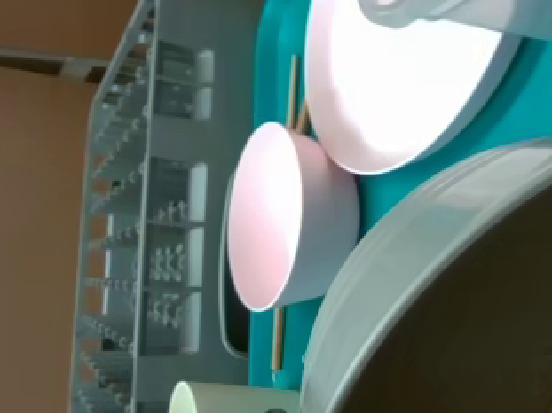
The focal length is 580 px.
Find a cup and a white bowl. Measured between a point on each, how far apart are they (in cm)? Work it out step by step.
Cup: pixel (215, 410), depth ≈ 34.3 cm
White bowl: pixel (306, 188), depth ≈ 31.7 cm
Offset across the image ≈ 14.1 cm
Depth offset = 34.3 - 31.7 = 2.6 cm
Straight-line distance = √(offset across the image² + depth offset²) = √(14.1² + 2.6²) = 14.3 cm
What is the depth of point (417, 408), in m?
0.13
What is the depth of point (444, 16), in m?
0.14
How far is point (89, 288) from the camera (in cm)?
88.3
